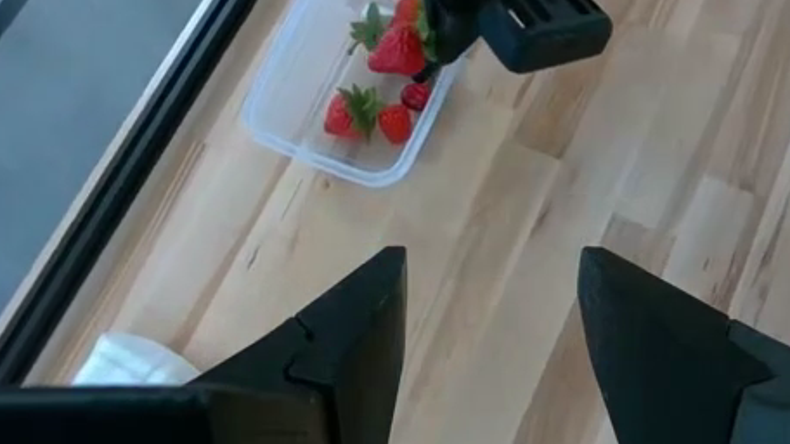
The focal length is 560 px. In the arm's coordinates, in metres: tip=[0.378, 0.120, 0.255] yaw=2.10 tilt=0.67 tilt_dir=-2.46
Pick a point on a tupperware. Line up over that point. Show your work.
Tupperware: pixel (349, 122)
Where the gripper would land: (521, 335)
Error right in the picture ≈ -0.117 m
Error up in the picture ≈ 0.150 m
Picture right, in the arm's axes = (cos(yaw), sin(yaw)) = (cos(2.10), sin(2.10)) = (-0.505, 0.863)
Picture up, in the arm's axes = (-sin(yaw), cos(yaw)) = (-0.863, -0.505)
Move = error right × picture right + error up × picture up = -0.117 × (-0.505, 0.863) + 0.150 × (-0.863, -0.505) = (-0.070, -0.177) m
Goal = tip + move = (0.378, 0.120) + (-0.070, -0.177) = (0.308, -0.057) m
Distance to move = √((-0.070)² + (-0.177)²) = 0.190 m
Lined up to begin with (within 0.02 m)? 0.190 ≥ 0.02, so no
